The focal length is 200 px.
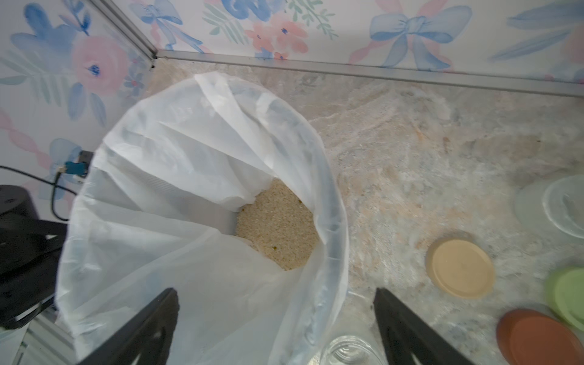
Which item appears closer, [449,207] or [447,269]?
[447,269]

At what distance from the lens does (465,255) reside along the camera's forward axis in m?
0.314

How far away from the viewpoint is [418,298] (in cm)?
33.2

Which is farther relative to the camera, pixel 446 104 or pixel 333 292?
pixel 446 104

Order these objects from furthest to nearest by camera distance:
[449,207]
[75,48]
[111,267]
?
[75,48]
[449,207]
[111,267]

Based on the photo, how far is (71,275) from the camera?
0.559ft

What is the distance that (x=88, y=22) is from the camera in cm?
50.4

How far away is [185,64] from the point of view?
575mm

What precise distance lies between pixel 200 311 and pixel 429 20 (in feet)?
1.728

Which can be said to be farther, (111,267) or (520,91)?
(520,91)

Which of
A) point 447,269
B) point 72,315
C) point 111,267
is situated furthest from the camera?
point 447,269

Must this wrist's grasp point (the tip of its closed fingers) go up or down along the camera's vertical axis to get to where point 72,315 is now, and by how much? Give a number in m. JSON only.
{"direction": "down", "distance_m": 0.047}

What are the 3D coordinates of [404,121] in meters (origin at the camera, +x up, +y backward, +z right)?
(0.110, -0.396, 0.242)

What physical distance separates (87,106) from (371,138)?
70.6cm

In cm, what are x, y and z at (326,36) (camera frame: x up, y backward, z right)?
(28.0, -42.0, 9.8)

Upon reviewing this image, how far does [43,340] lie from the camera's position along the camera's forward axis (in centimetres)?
48.4

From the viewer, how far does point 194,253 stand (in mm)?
262

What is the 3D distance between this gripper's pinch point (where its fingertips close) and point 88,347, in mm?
169

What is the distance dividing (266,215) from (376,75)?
0.357 m

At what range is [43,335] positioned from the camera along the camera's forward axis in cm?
48.8

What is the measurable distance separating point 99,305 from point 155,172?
0.385ft

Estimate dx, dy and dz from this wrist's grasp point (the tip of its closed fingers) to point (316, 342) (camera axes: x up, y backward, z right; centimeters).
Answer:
(-3.8, -2.7, 2.2)

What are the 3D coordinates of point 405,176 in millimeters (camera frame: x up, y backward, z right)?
(10, -375, 232)

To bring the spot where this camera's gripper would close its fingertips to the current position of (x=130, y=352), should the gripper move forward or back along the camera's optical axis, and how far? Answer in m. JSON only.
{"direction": "back", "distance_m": 0.030}

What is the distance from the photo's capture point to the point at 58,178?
19.79 inches

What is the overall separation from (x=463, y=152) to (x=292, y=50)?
0.396 meters

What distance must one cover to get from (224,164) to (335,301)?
7.35 inches
